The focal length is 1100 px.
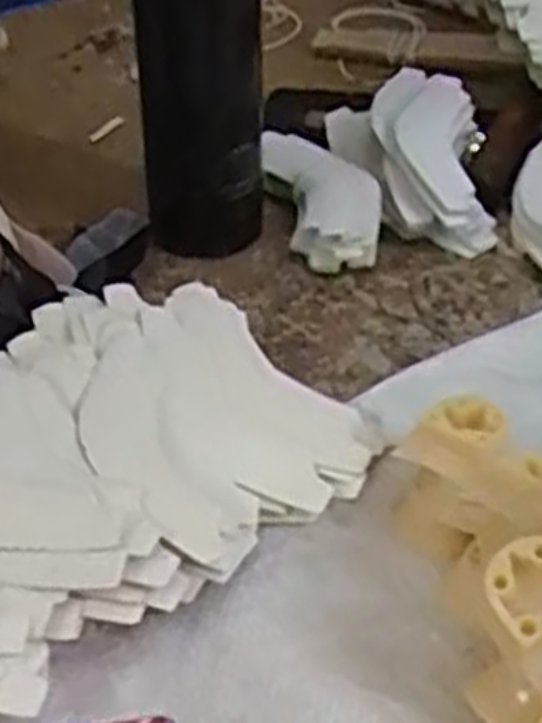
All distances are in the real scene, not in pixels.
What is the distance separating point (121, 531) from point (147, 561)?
1.4 centimetres

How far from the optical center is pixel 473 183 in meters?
0.635

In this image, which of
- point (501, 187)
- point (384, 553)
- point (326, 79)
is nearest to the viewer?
point (384, 553)

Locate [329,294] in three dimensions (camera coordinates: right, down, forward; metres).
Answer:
(0.031, -0.035, 0.586)

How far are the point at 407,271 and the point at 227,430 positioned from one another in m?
0.200

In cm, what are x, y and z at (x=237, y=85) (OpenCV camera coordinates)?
(-1.8, -14.6, 58.6)

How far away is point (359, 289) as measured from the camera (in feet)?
1.936

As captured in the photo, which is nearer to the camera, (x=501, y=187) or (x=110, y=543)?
(x=110, y=543)

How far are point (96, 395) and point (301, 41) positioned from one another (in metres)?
0.493

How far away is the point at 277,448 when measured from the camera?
17.43 inches

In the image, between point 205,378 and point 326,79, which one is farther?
point 326,79

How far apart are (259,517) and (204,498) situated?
0.030 meters

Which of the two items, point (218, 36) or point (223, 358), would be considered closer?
point (223, 358)

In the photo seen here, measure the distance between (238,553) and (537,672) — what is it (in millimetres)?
120

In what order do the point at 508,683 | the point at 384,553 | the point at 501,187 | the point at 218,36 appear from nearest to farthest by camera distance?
the point at 508,683
the point at 384,553
the point at 218,36
the point at 501,187

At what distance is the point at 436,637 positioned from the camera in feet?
1.312

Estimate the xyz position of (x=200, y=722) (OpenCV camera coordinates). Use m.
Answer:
(-0.024, 0.122, 0.364)

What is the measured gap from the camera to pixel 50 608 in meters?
0.370

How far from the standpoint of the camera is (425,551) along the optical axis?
1.417 feet

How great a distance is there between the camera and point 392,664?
0.387 meters

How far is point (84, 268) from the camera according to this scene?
564mm

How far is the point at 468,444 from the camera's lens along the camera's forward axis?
427mm

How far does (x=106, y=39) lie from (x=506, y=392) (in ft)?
1.669
